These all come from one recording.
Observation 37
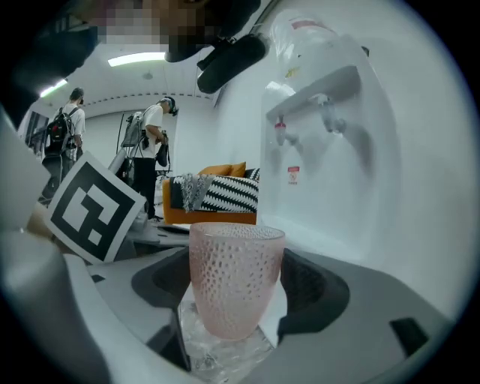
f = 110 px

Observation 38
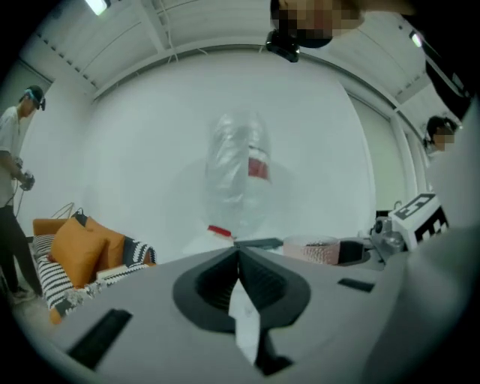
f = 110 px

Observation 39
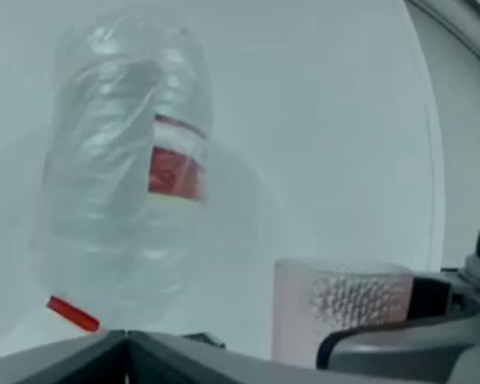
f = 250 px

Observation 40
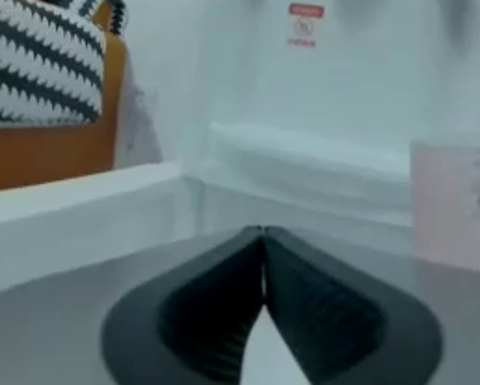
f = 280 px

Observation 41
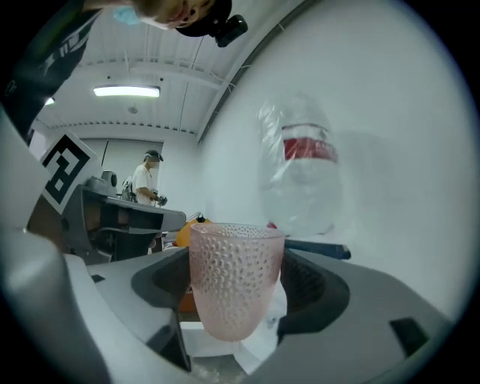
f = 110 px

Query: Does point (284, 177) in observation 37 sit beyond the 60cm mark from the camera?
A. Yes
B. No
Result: B
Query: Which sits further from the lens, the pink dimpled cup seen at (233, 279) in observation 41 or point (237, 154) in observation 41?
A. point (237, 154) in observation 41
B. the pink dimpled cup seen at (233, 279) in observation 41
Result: A
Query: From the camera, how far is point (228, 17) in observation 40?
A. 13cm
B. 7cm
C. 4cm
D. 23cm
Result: D
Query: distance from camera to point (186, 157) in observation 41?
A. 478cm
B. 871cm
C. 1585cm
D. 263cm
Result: D
